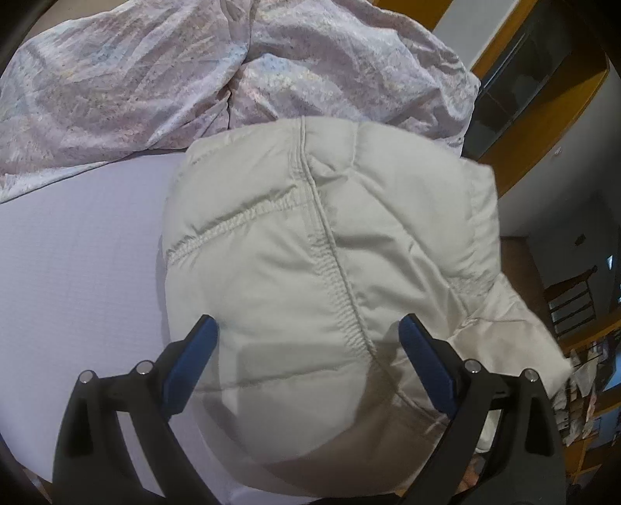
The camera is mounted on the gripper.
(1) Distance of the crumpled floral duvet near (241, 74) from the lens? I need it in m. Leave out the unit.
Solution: 0.294
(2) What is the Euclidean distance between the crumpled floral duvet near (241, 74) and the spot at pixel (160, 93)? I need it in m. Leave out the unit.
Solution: 0.134
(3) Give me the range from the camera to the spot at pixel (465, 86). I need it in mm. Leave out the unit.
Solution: 378
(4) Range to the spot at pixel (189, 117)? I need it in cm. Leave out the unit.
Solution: 28.3
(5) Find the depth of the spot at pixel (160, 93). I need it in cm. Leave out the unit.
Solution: 24.2
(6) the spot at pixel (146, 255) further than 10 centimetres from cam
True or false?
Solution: true
